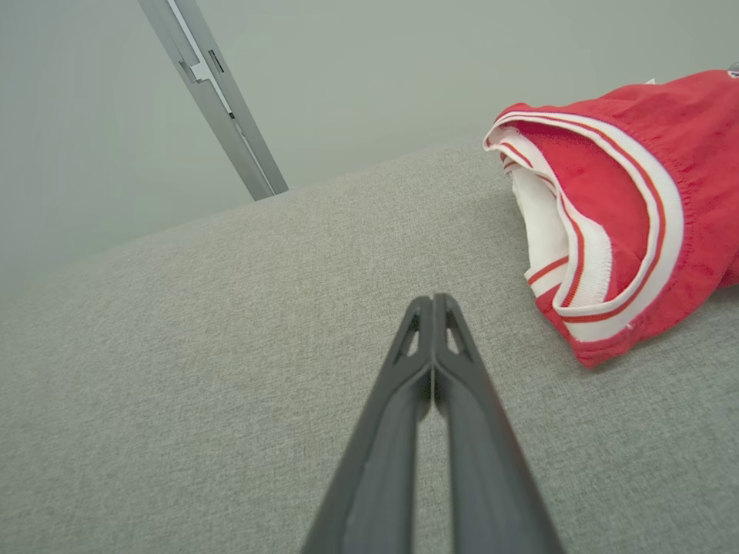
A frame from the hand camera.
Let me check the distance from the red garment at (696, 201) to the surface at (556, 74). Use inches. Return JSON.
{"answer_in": 25.2}
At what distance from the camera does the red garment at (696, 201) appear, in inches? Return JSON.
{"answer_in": 6.6}
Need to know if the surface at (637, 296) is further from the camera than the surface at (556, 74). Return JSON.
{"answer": false}
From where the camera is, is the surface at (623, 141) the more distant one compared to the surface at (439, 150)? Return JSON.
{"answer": false}
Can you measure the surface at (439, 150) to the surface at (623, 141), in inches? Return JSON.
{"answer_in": 9.5}
